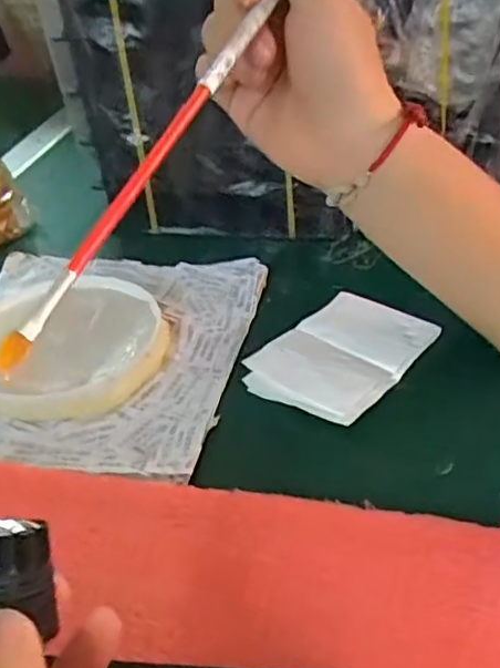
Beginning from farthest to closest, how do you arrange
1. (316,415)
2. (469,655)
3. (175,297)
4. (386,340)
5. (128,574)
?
(175,297), (386,340), (316,415), (128,574), (469,655)

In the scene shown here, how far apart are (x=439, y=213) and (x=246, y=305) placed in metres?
0.14

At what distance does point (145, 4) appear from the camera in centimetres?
41.7

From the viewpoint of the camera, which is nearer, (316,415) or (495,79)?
(316,415)

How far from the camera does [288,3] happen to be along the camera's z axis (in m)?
0.30

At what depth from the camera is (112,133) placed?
486mm

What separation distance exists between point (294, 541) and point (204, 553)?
0.126 ft

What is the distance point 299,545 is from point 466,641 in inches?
2.89

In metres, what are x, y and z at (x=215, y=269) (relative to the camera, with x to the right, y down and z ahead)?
(-0.024, -0.042, 0.452)

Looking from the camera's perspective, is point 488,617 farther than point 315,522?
No

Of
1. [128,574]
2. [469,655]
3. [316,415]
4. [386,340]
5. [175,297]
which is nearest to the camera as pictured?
[469,655]

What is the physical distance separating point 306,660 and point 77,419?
0.599 feet

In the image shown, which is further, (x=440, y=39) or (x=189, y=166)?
(x=189, y=166)

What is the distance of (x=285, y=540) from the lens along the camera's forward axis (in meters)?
0.27

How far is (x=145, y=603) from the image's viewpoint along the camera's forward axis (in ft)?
0.80

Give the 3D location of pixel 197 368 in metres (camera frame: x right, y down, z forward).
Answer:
(-0.031, 0.021, 0.382)

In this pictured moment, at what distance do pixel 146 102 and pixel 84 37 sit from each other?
0.173ft

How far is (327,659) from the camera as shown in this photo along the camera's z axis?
22.5cm

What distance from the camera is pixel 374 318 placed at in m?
0.40

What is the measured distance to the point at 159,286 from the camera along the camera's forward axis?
17.65 inches

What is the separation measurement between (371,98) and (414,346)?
0.14m

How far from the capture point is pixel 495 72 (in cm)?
39.7

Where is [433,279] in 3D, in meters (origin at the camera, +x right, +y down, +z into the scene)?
(0.097, -0.027, 0.350)
